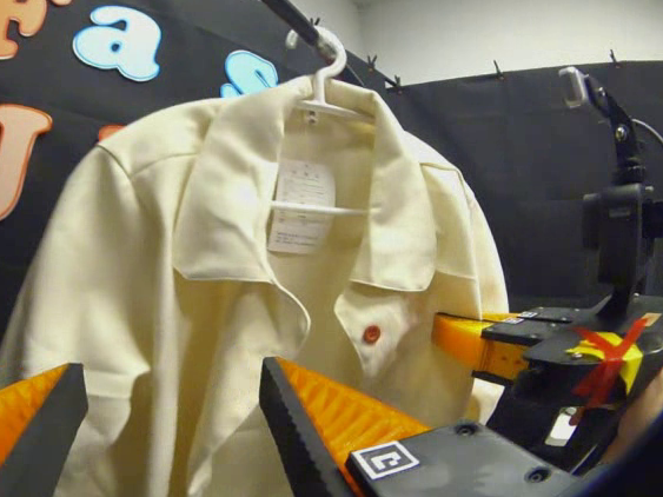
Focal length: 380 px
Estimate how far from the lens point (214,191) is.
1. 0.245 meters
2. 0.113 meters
1. 0.245 meters

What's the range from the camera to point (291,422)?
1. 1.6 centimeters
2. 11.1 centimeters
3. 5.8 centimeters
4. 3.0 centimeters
2. 11.1 centimeters

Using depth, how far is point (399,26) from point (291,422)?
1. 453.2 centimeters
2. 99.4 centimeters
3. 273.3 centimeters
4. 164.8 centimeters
3. 273.3 centimeters

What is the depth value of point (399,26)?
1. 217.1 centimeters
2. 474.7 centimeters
1. 217.1 centimeters

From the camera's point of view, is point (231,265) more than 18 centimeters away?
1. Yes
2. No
1. Yes

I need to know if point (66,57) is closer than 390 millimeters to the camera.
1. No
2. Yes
1. No

